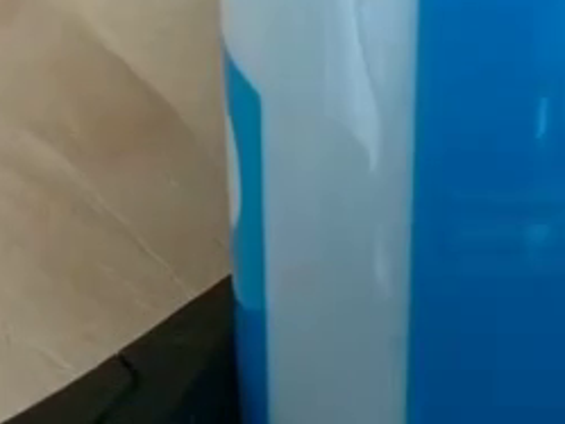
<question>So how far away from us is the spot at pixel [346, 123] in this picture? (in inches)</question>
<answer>I'd say 2.5 inches.</answer>
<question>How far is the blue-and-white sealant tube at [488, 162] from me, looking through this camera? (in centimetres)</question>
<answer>The depth is 6.2 centimetres.</answer>
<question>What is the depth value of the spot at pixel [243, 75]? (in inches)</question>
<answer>About 2.6 inches from the camera.</answer>
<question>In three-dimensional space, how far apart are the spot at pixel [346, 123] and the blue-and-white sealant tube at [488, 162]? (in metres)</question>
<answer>~0.013 metres</answer>
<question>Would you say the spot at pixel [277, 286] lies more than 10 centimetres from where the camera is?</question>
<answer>No</answer>
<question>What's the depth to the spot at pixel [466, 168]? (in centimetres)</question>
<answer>About 6.2 centimetres.</answer>
